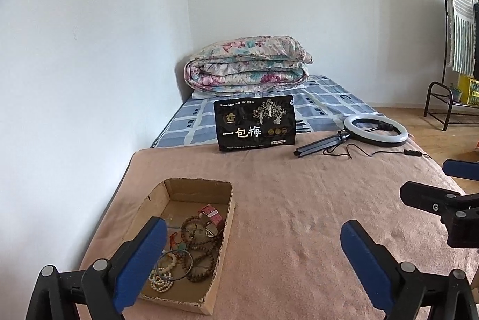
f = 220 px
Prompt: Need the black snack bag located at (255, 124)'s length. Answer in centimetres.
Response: It comes to about 23.8 cm.

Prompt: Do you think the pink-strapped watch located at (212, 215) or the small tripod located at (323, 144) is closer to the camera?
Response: The pink-strapped watch is the nearer one.

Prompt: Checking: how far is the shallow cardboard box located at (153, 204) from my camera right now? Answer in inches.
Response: That's 16.3 in.

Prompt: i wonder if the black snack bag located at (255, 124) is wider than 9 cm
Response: yep

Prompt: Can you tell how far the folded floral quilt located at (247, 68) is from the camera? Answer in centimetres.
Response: I'd estimate 116.4 cm.

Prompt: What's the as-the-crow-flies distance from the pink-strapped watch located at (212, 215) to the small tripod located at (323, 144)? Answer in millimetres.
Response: Close to 406 mm.

